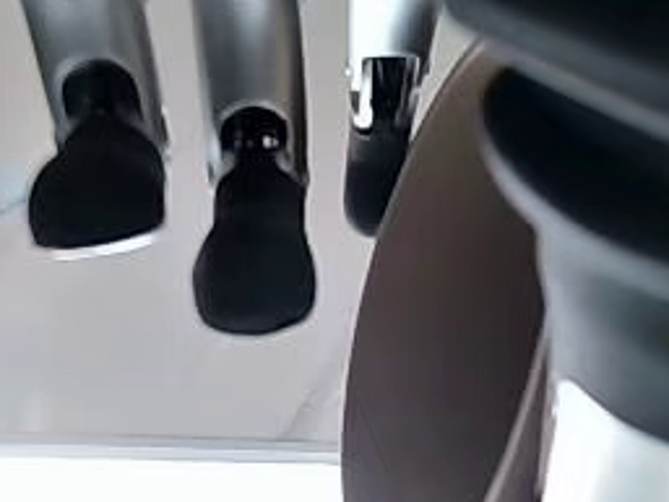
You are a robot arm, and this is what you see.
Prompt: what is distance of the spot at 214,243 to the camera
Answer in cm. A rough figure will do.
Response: The camera depth at the spot at 214,243 is 12 centimeters.

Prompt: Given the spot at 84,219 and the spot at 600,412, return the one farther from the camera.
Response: Of the spot at 84,219 and the spot at 600,412, the one with the larger depth is the spot at 84,219.

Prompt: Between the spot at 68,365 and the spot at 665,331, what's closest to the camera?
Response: Depth-wise, of the spot at 68,365 and the spot at 665,331, the nearer is the spot at 665,331.

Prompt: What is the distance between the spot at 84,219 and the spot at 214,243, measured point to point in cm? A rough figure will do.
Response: The distance of the spot at 84,219 from the spot at 214,243 is about 2 centimeters.

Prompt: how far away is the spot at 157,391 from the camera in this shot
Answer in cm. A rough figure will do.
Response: In camera coordinates, the spot at 157,391 has a depth of 109 centimeters.

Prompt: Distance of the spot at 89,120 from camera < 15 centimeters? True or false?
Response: True

